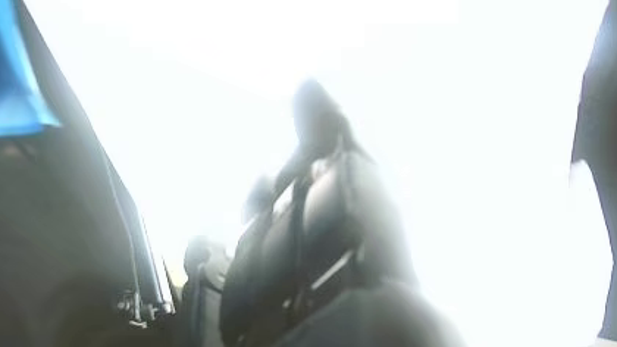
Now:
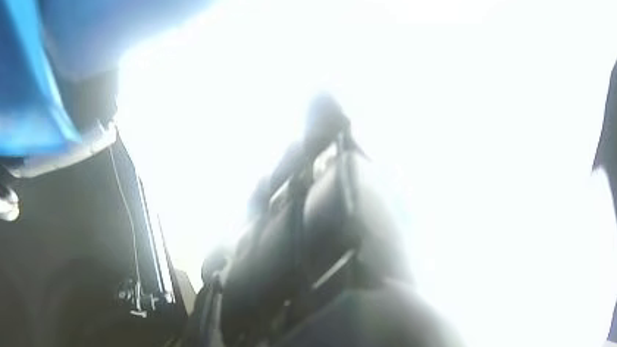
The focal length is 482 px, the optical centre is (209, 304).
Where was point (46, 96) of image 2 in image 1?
[21, 79]
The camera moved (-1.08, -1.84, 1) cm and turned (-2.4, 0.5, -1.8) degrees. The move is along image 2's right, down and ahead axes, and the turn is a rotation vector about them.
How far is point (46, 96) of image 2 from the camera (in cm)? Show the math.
In image 1: (21, 79)
Lens distortion: small
Without the rotation = (21, 79) rotated by (2.4, -0.5, 1.8) degrees = (20, 47)
Disparity in y = 47 - 96 = -49 px
Pixels from centre = 47 - 304 = -257 px
Depth = (focal length × move down - pixels from centre × move ahead) / disparity = (482 × (-1.84) - (-257) × 1) / (-49) = (-886.88 - (-257)) / (-49) = -629.88 / (-49) = 12.9 cm
